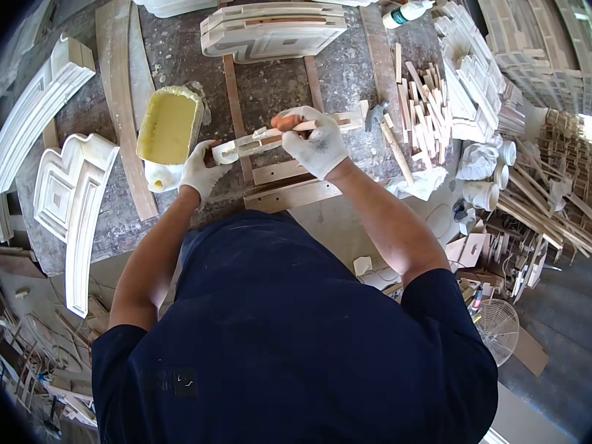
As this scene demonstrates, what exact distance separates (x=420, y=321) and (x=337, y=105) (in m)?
0.628

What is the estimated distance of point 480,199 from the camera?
1.762 m

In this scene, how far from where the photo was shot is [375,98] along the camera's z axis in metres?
0.654

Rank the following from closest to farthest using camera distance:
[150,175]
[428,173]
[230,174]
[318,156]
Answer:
[318,156] → [150,175] → [230,174] → [428,173]

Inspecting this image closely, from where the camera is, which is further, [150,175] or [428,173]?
[428,173]

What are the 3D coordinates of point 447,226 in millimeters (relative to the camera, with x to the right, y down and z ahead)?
(1655, 59, 2111)

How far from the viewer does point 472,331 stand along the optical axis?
18.4cm

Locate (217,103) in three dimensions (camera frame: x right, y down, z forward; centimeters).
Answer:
(-21.4, -31.1, 52.3)

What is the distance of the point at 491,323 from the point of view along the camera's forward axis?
1248 millimetres

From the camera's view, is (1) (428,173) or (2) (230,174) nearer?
(2) (230,174)

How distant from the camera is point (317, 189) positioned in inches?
25.70

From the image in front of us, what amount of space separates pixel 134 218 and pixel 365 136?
756 mm

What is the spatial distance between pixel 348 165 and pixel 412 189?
1165 mm

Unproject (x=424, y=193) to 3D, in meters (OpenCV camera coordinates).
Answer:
(0.786, -0.171, 1.240)

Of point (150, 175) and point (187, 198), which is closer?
point (187, 198)

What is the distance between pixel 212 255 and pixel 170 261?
0.384ft

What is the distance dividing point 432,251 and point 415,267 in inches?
1.59

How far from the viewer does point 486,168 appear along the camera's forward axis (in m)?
1.647

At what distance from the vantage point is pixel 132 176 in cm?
50.4

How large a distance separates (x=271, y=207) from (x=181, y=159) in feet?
0.915

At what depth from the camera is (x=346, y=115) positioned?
0.441 meters

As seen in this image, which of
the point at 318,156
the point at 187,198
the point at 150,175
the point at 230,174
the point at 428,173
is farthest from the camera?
the point at 428,173

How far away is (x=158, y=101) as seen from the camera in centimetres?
40.8
